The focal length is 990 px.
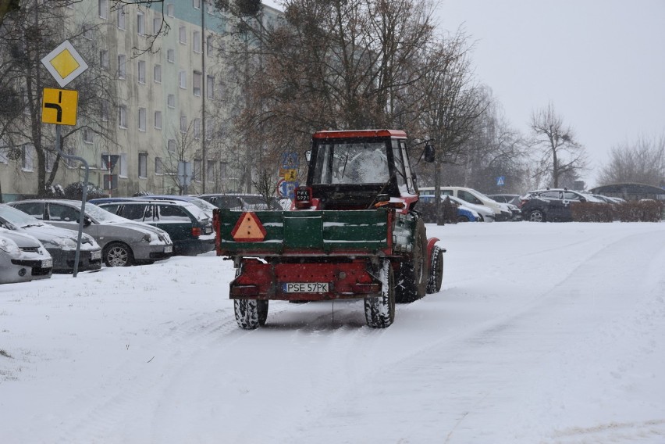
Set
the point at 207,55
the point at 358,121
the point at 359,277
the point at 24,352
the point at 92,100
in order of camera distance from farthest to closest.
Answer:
the point at 207,55, the point at 92,100, the point at 358,121, the point at 359,277, the point at 24,352

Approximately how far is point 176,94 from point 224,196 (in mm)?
40629

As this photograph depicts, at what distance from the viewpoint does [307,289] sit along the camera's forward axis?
1056 cm

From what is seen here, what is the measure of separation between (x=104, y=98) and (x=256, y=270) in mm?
31060

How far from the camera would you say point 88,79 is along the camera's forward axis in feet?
130

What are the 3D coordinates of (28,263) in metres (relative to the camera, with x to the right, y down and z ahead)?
(-5.08, 0.68, 16.47)

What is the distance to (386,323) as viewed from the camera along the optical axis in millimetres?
10703

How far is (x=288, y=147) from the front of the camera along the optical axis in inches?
1153

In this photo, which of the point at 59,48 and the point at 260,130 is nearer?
the point at 59,48

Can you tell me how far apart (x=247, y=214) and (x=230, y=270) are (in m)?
7.74

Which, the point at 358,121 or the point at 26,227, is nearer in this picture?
the point at 26,227

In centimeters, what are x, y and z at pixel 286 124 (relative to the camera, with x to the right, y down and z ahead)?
(-132, -282, 2858)

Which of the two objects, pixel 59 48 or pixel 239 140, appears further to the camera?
pixel 239 140

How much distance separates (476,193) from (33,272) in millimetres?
32434

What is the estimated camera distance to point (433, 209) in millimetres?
41938

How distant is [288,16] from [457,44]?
27.7 feet

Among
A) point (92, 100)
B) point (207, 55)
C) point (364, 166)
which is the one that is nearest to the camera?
point (364, 166)

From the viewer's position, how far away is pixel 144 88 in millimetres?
63344

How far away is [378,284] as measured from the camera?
34.3 ft

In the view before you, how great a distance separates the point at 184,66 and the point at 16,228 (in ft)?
171

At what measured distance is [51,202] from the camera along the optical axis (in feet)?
69.8

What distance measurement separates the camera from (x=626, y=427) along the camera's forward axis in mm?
5867

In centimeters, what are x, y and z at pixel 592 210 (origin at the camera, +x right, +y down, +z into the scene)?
(1120, -49, 4241)
